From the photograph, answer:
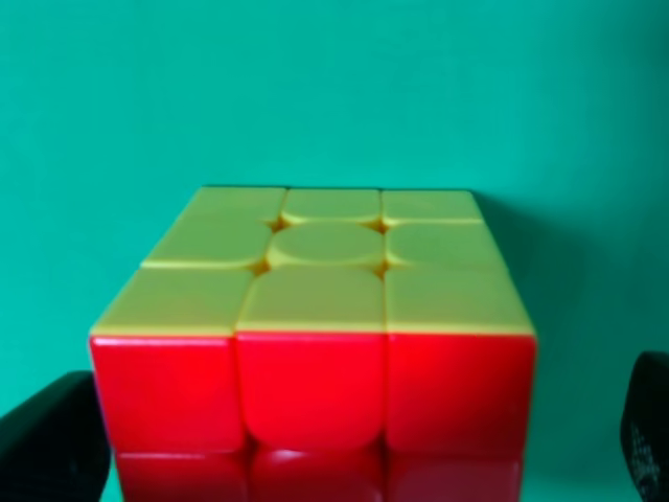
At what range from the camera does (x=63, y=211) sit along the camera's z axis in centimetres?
13.6

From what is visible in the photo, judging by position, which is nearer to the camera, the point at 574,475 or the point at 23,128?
the point at 23,128

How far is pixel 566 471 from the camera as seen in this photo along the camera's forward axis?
0.510ft

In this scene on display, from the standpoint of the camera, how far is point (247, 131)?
0.126 meters

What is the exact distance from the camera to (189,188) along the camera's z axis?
13.1cm

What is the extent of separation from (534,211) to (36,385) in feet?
0.394

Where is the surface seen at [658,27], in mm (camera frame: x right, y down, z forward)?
(57, -38, 112)

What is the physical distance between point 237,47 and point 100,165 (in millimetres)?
38

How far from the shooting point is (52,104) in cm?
12.7

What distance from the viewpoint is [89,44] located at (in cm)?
12.2

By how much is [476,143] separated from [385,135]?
0.69 inches

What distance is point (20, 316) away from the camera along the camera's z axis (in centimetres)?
14.6

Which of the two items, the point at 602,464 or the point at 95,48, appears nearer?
the point at 95,48

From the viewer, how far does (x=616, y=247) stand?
129 millimetres

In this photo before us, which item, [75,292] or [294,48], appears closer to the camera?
[294,48]

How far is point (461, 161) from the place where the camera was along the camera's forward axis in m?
0.124

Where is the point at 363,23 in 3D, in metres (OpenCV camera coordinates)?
(0.005, -0.040, 0.115)

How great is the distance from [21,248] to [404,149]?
0.280ft

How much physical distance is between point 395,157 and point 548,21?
0.036m

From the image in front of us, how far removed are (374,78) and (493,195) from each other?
0.108 ft

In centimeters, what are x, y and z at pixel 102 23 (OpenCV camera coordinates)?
(-4.3, -4.2, 12.0)
